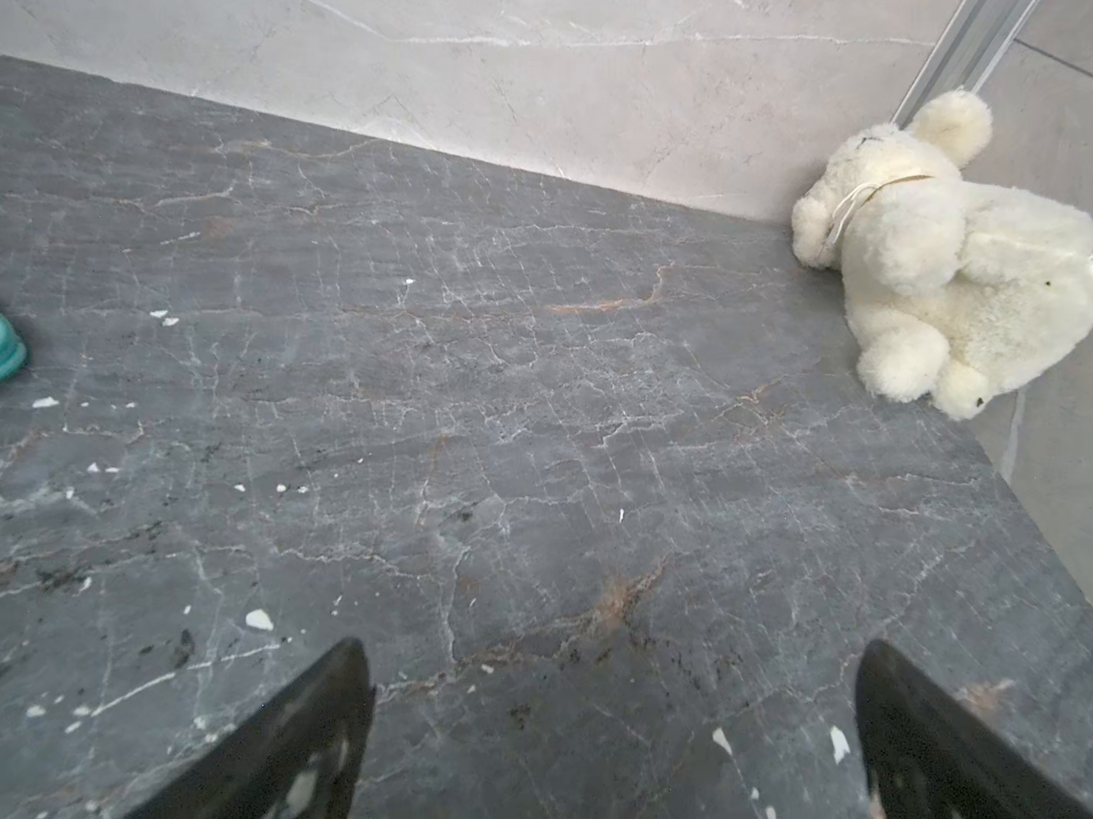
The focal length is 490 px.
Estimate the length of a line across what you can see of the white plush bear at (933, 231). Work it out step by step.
Physical span ≈ 20.9 cm
Edges: (869, 128), (1028, 381)
Span in the image = √((1028 − 869)² + (381 − 128)²) = 299 px
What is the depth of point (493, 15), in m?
0.368
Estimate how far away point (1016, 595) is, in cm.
25.4
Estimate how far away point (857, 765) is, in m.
0.182
